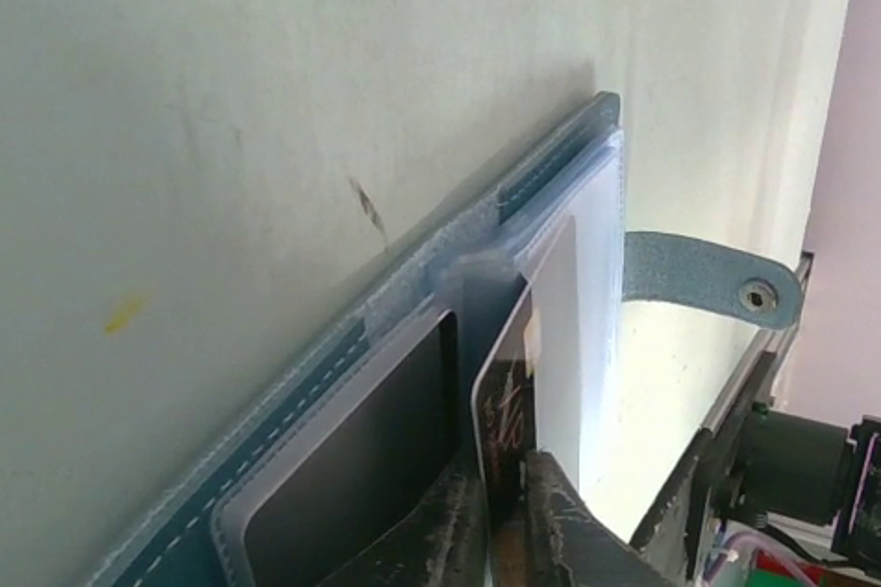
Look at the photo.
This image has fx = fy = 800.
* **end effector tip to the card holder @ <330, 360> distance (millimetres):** 49
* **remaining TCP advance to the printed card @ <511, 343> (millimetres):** 6
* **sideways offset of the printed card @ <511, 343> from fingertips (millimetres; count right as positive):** +2
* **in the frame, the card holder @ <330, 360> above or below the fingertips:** above
